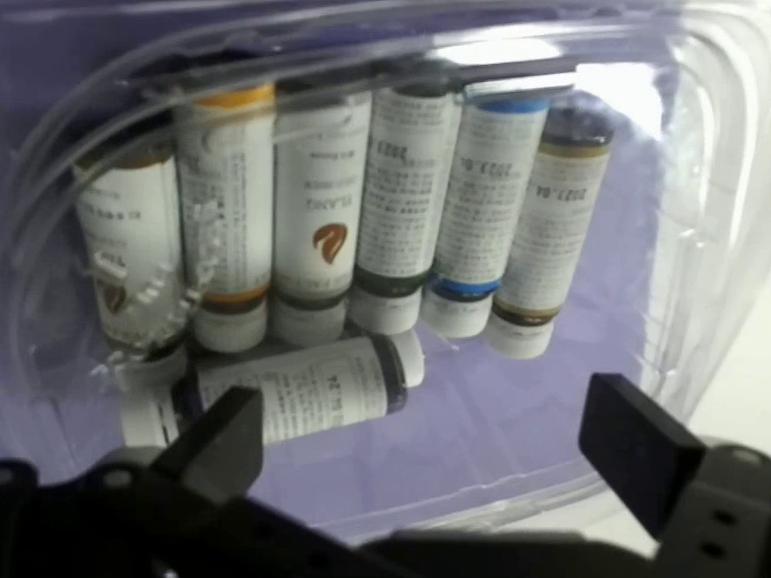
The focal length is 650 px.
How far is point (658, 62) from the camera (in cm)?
19.2
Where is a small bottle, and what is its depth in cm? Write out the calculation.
Pixel: (336, 385)
Edge pixels: (266, 359), (283, 440)
Size in the image = √((283 - 266)² + (440 - 359)²) = 83 px
Actual size ≈ 2.4 cm
Distance = focal length × actual size / size in the image = 650 × 2.4 / 83 = 18.8 cm
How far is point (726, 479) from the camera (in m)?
0.110
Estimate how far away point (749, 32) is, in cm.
19.4
